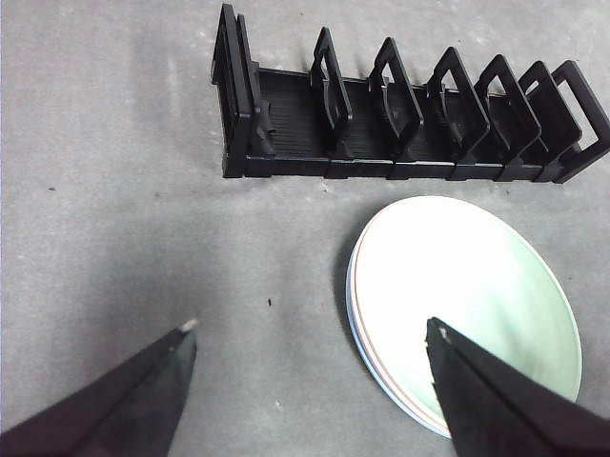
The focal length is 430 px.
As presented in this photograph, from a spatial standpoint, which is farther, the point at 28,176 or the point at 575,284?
the point at 575,284

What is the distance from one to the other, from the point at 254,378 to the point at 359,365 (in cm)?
8.2

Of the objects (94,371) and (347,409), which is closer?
(94,371)

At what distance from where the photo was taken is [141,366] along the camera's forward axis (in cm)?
9.5

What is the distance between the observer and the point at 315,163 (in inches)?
15.04

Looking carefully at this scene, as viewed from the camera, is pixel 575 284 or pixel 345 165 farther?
pixel 575 284

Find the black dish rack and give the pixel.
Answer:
(400, 114)

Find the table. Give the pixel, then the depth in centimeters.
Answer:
(114, 220), 32.1 centimeters

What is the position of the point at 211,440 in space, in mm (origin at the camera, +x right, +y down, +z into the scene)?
(-64, 135, 276)

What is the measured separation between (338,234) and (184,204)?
0.132m

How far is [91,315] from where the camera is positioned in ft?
0.941

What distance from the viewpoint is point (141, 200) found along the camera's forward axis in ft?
1.097

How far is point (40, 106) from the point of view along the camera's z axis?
0.344 metres

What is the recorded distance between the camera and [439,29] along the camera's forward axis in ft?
1.883

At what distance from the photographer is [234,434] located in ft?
0.925

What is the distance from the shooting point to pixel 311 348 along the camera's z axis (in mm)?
324

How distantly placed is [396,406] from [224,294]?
15.3 centimetres

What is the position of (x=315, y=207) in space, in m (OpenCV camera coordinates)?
(0.003, -0.020, 0.383)

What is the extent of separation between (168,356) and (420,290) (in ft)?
1.007
